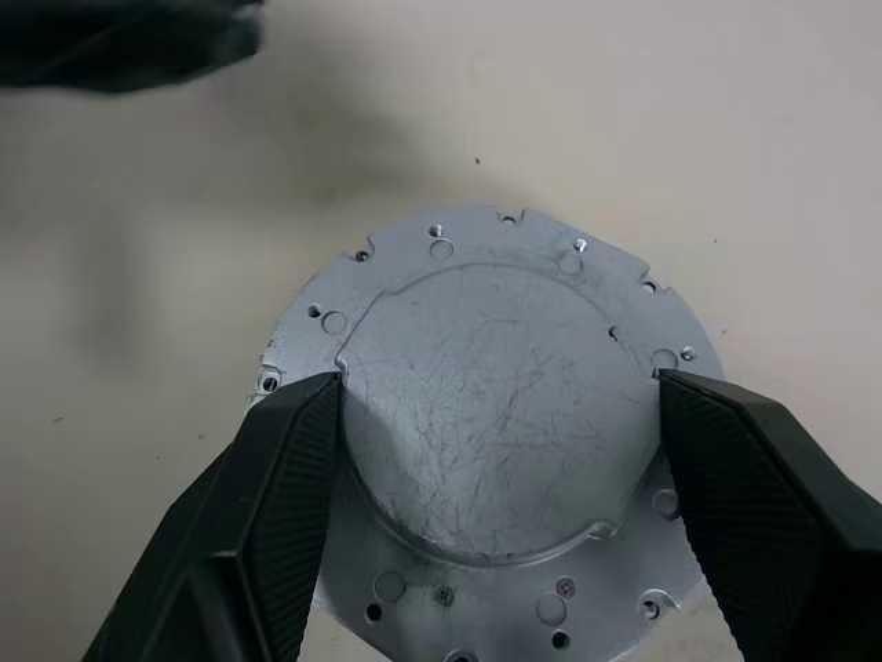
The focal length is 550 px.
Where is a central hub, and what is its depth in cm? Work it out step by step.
Position in the image: (500, 414)
Edge pixels: (346, 429), (656, 394)
Size in pixels = √((656 - 346)² + (429 - 394)²) = 312 px
Actual size ≈ 5.5 cm
Distance from the camera = focal length · actual size / size in pixels = 550 · 5.5 / 312 = 9.7 cm
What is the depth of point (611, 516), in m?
0.088
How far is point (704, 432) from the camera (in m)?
0.081
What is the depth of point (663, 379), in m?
0.094
